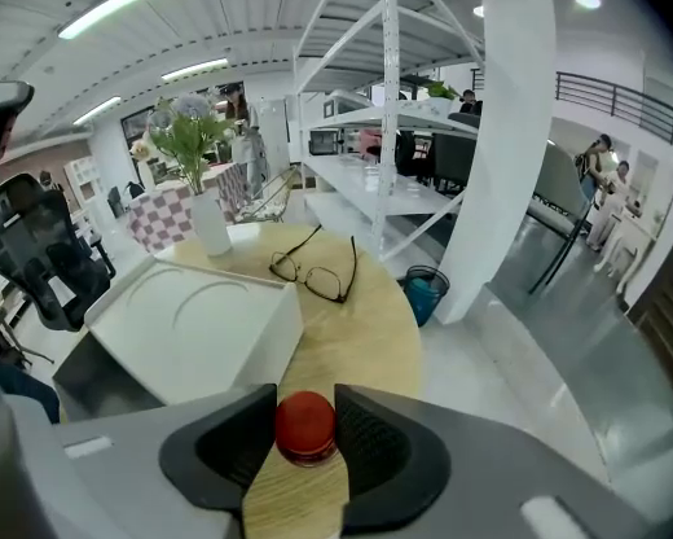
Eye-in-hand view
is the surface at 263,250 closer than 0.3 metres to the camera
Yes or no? No.
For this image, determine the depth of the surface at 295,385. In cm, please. 17.5 centimetres.
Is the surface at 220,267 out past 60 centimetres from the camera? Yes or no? No.
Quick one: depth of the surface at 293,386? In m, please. 0.174 metres.
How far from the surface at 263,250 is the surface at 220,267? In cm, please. 9.0 centimetres.
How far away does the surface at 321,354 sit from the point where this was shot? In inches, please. 8.1 inches.
